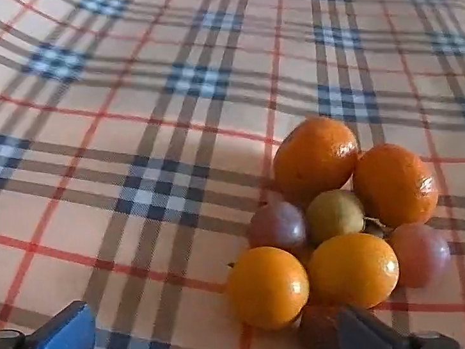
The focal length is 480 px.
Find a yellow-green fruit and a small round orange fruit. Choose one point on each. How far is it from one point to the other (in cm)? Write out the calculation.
Yellow-green fruit: pixel (334, 212), depth ≈ 20.2 cm
Small round orange fruit: pixel (394, 186), depth ≈ 20.2 cm
Difference in the image plane ≈ 3.1 cm
Depth difference = 20.2 - 20.2 = 0.0 cm
Straight-line distance = sqrt(difference in the image plane^2 + depth difference^2) = sqrt(3.1^2 + 0.0^2) = 3.1 cm
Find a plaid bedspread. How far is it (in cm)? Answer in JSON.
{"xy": [60, 117], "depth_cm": 26.9}
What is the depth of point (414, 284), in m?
0.189
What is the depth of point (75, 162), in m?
0.244
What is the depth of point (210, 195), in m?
0.236
